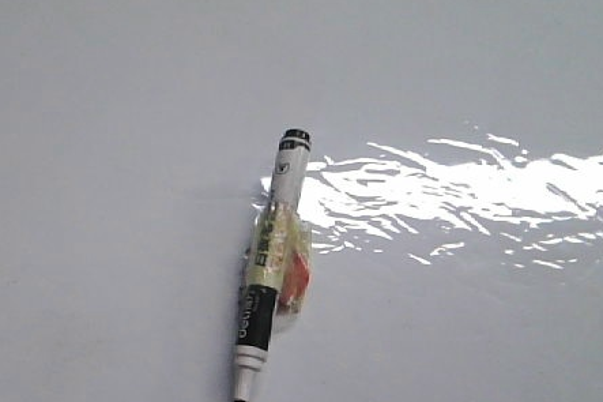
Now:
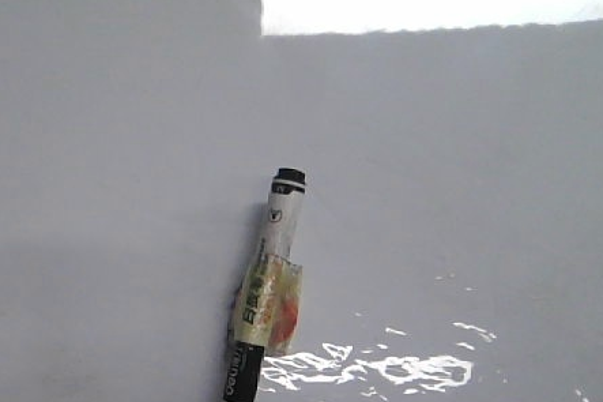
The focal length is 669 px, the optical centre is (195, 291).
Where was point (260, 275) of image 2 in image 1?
[271, 221]
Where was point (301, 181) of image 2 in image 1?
[306, 140]
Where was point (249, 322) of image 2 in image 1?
[261, 265]
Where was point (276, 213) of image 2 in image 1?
[284, 165]
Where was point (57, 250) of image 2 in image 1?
[71, 222]
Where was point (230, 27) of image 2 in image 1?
[234, 42]
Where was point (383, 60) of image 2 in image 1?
[372, 64]
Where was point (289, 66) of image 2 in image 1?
[288, 69]
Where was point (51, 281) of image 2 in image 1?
[62, 250]
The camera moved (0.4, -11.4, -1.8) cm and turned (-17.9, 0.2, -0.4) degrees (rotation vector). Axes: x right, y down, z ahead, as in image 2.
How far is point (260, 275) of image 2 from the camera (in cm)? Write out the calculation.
In image 1: (271, 221)
Lens distortion: small
With the camera's turn undone = (271, 221) rotated by (17.9, -0.2, 0.4) degrees = (276, -4)
Parallax in y = -4 - 275 = -279 px
Pixels from centre = -4 - 291 = -295 px
Depth = (focal length × move down - pixels from centre × move ahead) / parallax = (669 × (-11.4) - (-295) × (-1.8)) / (-279) = (-7626.6 - 531) / (-279) = -8157.6 / (-279) = 29.2 cm
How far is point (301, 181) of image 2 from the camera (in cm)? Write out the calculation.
In image 1: (306, 140)
Lens distortion: small
With the camera's turn undone = (306, 140) rotated by (17.9, -0.2, 0.4) degrees = (320, -104)
Parallax in y = -104 - 181 = -285 px
Pixels from centre = -104 - 291 = -395 px
Depth = (focal length × move down - pixels from centre × move ahead) / parallax = (669 × (-11.4) - (-395) × (-1.8)) / (-285) = (-7626.6 - 711) / (-285) = -8337.6 / (-285) = 29.3 cm
